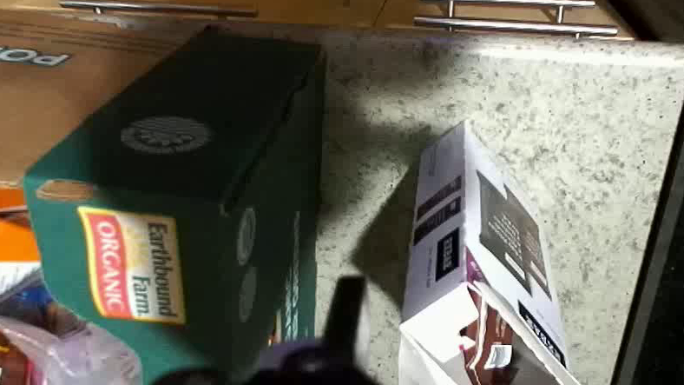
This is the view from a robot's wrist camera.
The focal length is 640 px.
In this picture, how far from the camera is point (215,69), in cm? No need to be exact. 51
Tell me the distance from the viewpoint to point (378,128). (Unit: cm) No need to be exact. 62
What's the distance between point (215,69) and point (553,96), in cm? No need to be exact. 30
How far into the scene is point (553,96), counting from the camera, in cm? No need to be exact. 57
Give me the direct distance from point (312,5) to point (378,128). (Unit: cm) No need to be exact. 23
